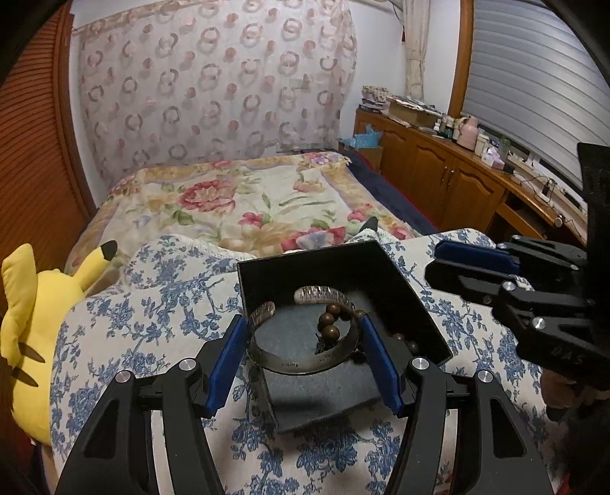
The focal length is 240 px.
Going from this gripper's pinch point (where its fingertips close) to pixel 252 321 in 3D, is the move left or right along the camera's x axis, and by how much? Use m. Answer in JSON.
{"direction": "left", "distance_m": 0.026}

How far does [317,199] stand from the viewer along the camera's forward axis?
0.926 meters

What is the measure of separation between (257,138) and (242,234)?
141.8 cm

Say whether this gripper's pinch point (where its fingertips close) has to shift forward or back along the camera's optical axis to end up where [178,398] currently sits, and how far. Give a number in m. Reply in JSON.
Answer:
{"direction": "back", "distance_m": 0.075}

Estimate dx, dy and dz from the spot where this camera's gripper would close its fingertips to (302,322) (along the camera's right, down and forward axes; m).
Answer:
(-0.001, 0.023, 0.079)

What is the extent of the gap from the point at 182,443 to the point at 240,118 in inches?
79.05

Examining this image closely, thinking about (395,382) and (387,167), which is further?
(387,167)

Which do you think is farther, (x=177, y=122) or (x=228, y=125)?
(x=228, y=125)

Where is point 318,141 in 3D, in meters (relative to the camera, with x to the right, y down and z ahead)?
(0.123, -1.069, 1.932)

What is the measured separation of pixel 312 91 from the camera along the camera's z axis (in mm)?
1594

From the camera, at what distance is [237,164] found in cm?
114.8

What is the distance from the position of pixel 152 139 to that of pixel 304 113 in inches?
50.36

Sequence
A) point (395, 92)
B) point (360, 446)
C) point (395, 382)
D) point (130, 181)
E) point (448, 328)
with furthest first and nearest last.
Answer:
point (395, 92), point (130, 181), point (448, 328), point (360, 446), point (395, 382)

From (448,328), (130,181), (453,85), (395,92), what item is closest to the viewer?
(448,328)

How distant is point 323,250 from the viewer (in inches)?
7.83

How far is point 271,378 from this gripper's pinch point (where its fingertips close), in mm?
73

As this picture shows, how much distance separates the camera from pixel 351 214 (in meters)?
0.852

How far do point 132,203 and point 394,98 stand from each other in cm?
183.3

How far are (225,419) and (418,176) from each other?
170.5 centimetres

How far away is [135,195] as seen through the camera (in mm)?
842

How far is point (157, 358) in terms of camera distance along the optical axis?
6.61 inches

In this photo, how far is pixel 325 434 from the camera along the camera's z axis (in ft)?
0.458

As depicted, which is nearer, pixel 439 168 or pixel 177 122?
pixel 439 168

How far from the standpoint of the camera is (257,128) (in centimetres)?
169.8

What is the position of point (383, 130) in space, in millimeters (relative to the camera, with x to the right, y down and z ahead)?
(642, -1045, 1620)

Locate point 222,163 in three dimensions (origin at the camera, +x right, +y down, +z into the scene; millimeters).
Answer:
(-450, -530, 1162)

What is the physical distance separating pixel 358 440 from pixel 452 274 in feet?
0.453
